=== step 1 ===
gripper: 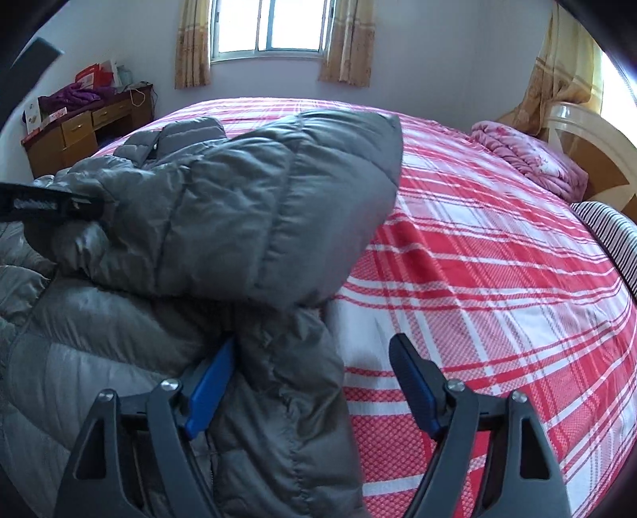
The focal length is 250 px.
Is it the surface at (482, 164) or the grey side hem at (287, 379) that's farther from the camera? The surface at (482, 164).
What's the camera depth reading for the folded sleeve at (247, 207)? 4.4 inches.
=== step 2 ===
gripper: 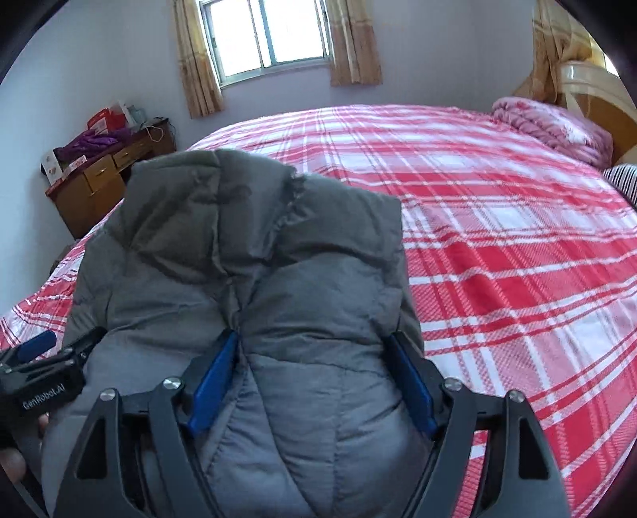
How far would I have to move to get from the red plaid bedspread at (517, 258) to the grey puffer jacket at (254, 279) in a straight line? 8.5 inches.
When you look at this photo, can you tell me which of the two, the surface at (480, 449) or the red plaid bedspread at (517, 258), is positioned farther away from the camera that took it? The red plaid bedspread at (517, 258).
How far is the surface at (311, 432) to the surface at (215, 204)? 4.7 inches.
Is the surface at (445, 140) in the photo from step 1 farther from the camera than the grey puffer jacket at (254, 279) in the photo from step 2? Yes.
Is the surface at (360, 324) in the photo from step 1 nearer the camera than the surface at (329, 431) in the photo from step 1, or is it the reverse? The surface at (329, 431) in the photo from step 1.
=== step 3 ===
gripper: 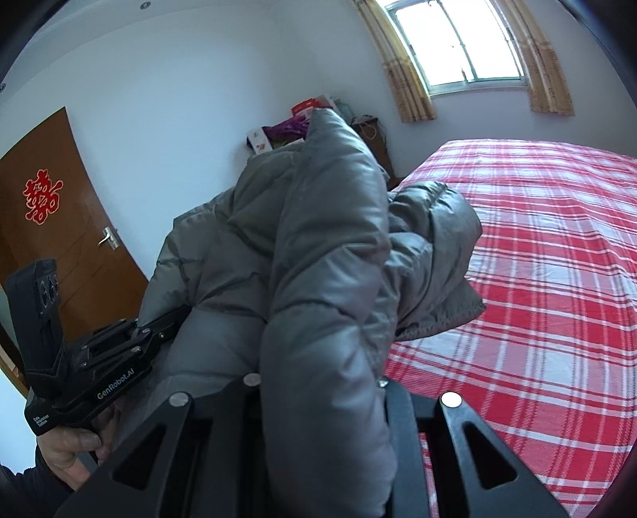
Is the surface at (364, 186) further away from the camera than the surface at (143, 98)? No.
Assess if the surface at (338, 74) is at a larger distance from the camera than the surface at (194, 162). Yes.
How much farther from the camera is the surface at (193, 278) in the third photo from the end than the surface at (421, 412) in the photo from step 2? 1.5 inches.
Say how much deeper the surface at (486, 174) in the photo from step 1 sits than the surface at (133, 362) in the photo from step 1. 12.8 inches.
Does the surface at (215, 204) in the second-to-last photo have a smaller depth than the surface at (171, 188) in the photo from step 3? Yes.
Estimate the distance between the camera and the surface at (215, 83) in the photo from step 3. 56.4 inches.
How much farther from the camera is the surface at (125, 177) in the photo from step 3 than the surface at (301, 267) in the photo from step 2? 42.8 inches.
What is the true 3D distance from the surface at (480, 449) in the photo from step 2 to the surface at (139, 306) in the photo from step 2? 7.8 inches.
